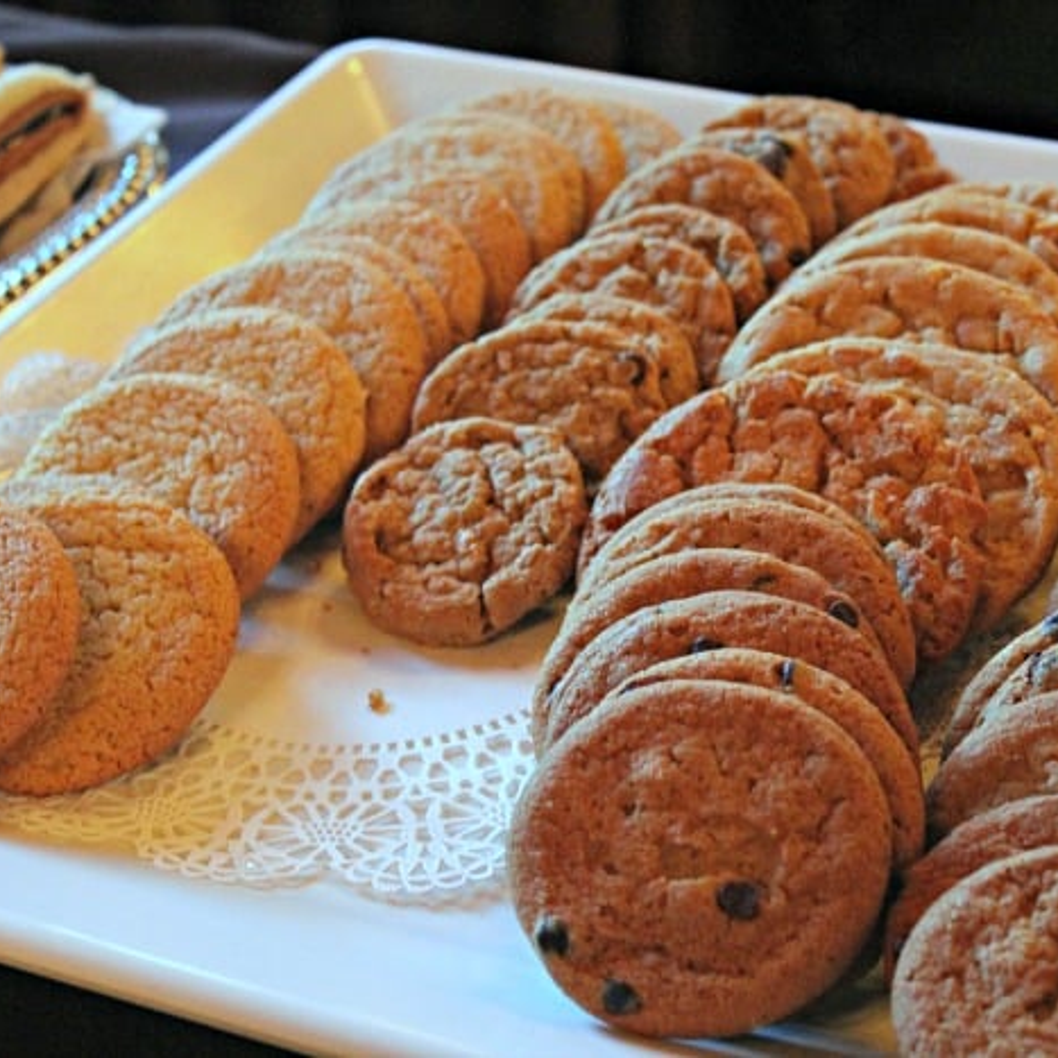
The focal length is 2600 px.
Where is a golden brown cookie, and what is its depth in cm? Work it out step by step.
Location: (837, 467)
Opposite edges: (660, 422), (977, 531)
Span in pixels = √((977 − 660)² + (531 − 422)²) = 335 px
Physical span ≈ 6.7 cm
Depth = focal length × physical span ÷ span in pixels = 2600 × 6.7 ÷ 335 = 52.0 cm
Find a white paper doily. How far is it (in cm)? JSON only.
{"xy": [291, 721], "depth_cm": 53.7}
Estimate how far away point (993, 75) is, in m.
0.826
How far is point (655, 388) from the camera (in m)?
0.570
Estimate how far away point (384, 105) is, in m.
0.738
